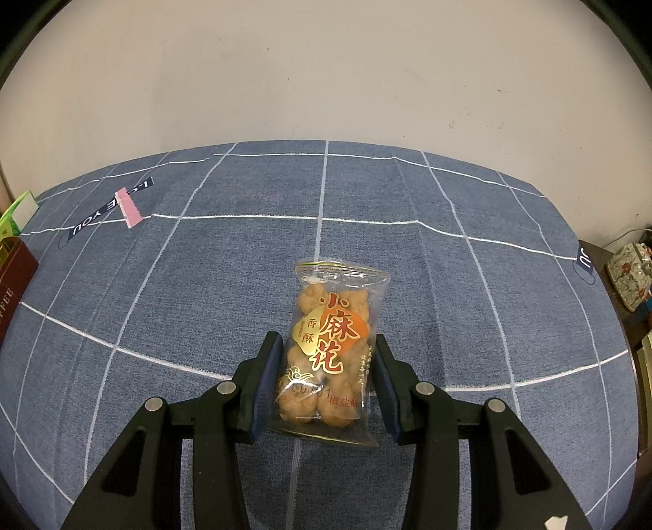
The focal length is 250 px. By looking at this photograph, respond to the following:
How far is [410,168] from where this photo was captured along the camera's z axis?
253mm

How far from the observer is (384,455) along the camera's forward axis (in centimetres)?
9.1

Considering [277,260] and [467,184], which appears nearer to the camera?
[277,260]

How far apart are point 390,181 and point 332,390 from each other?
0.676 ft

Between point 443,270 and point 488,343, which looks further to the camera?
point 443,270

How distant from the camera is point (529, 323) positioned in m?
0.133

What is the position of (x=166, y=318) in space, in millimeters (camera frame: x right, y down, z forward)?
(-98, 26, 131)

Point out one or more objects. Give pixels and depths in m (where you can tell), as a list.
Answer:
- blue checked tablecloth (163,285): 0.146 m
- floral box (630,273)

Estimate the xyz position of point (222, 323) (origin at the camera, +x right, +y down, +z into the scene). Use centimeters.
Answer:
(-5.8, 2.6, 13.2)

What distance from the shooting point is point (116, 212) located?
0.672 ft

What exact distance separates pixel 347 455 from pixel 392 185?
0.731 ft

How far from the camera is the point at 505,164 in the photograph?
273 mm

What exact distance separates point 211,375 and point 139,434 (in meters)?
0.065

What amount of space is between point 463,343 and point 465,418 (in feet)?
0.242

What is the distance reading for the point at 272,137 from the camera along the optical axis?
294mm

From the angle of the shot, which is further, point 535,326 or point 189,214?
point 189,214

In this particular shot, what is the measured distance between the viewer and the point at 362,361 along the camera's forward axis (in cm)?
10.1

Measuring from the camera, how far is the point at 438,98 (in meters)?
0.232
